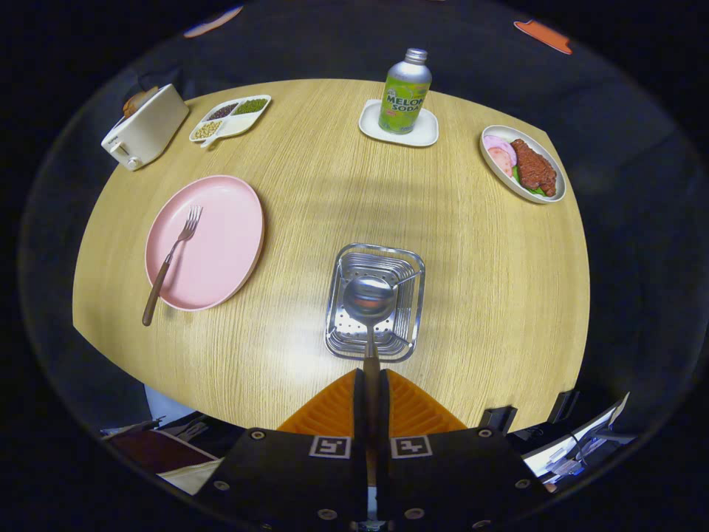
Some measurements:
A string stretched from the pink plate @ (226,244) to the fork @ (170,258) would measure 86 millimeters.
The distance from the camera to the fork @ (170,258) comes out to 254 millimeters.
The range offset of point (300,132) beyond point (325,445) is 282 millimeters.
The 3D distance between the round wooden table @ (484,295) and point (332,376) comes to 229 millimeters.
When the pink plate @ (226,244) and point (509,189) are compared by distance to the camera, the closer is the pink plate @ (226,244).
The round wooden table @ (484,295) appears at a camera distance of 288 millimeters.
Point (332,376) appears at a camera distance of 259 millimeters.
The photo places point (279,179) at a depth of 316 millimeters.
